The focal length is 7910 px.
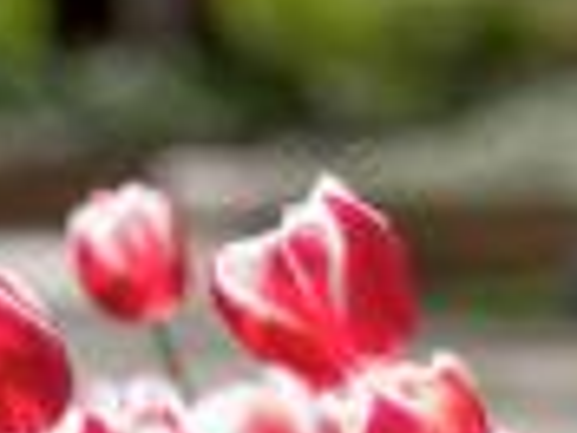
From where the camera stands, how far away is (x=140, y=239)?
4340 millimetres

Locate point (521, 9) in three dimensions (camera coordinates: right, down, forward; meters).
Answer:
(1.04, -0.92, 35.43)

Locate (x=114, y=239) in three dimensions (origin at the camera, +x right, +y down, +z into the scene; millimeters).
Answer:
(-96, 13, 4363)

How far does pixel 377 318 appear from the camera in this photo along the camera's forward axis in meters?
3.62

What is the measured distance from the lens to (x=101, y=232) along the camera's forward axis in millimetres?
4394

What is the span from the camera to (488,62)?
34.4 metres

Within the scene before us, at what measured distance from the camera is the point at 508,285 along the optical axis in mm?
25810

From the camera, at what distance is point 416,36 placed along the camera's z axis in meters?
34.2

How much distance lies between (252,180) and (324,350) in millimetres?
26173

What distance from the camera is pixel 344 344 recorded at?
3.61 metres

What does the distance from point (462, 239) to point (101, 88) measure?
3642 millimetres

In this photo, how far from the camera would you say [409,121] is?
3195cm

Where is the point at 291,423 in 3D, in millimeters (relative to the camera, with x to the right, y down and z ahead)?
(1, 73, 2793)

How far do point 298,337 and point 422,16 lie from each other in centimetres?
3096

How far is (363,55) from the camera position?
34.0m
